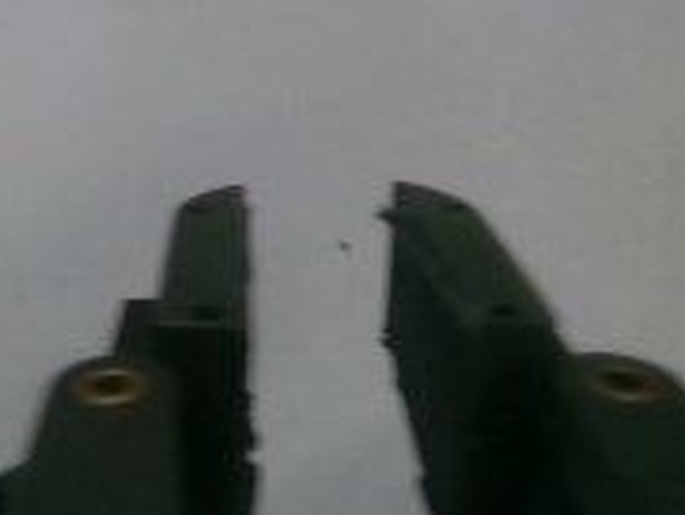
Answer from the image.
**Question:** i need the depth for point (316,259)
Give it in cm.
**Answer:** About 17.8 centimetres from the camera.

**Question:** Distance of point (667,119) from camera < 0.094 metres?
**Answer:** no

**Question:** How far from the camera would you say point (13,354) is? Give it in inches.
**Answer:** Close to 6.1 inches.

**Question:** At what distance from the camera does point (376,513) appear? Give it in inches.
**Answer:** That's 5.8 inches.

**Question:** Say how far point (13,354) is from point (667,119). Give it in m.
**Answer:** Roughly 0.168 metres.

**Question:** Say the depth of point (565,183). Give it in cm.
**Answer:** Roughly 20.0 centimetres from the viewpoint.

